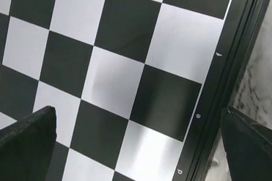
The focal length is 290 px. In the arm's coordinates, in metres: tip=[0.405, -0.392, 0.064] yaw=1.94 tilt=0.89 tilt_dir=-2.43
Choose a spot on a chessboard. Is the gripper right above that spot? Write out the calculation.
Chessboard: at (61, 44)
Spot straight below the gripper: (159, 104)
Gap right in the picture ≈ -0.070 m
Gap up in the picture ≈ 0.039 m
Picture right, in the arm's axes = (cos(yaw), sin(yaw)) = (cos(1.94), sin(1.94)) = (-0.361, 0.933)
Picture up, in the arm's axes = (-sin(yaw), cos(yaw)) = (-0.933, -0.361)
Move = gap right * picture right + gap up * picture up = -0.070 * (-0.361, 0.933) + 0.039 * (-0.933, -0.361) = (-0.011, -0.079) m
Goal = tip + move = (0.405, -0.392) + (-0.011, -0.079) = (0.394, -0.471) m
Length of the move = sqrt((-0.011)^2 + (-0.079)^2) = 0.080 m
Lined up (within 0.02 m)? 0.080 >= 0.02, so no
